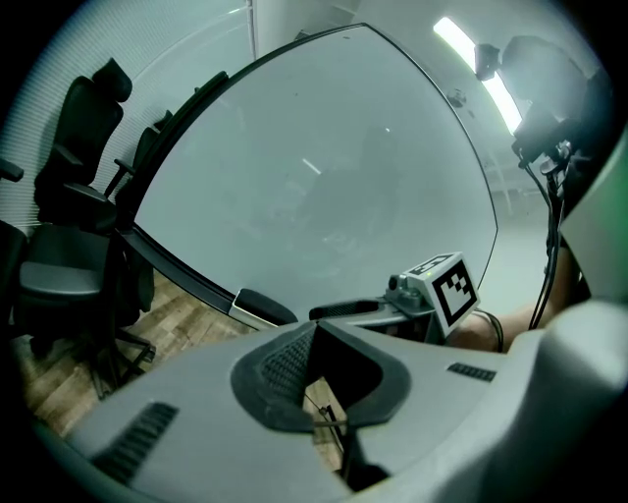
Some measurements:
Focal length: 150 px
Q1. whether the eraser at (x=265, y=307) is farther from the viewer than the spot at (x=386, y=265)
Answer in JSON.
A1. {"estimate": false}

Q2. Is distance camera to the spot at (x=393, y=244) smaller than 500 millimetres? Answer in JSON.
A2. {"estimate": true}

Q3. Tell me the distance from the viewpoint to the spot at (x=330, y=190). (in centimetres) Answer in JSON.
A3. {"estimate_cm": 22.7}

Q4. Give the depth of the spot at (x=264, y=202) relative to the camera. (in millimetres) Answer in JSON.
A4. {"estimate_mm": 205}

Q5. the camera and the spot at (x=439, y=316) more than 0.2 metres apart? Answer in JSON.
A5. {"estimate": false}

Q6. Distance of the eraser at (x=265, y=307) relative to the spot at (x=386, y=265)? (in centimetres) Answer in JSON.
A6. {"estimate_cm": 23.8}

